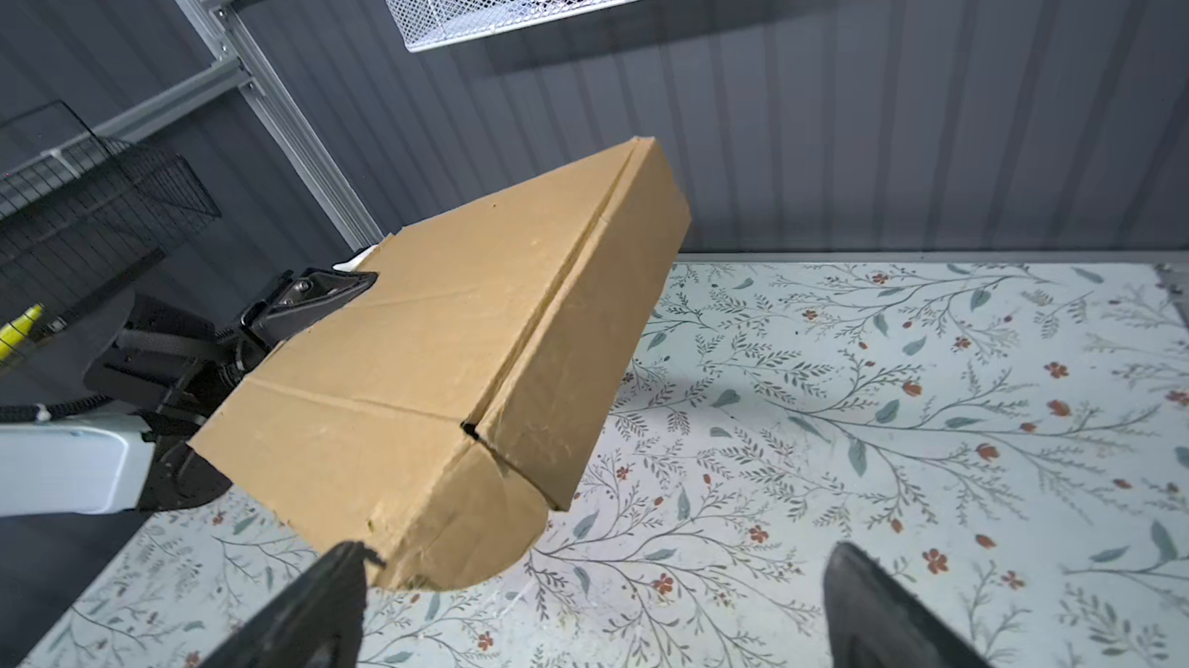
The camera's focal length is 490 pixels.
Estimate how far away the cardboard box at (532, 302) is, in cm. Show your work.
Physical size ≈ 20.6 cm
Endpoints: (312, 545), (664, 159)
Size in the image = sqrt((664 - 312)^2 + (545 - 159)^2) = 522 px
Depth = focal length * physical size / size in the image = 490 * 20.6 / 522 = 19.3 cm
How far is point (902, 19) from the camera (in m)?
0.457
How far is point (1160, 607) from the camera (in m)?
0.318
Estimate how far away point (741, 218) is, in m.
0.666
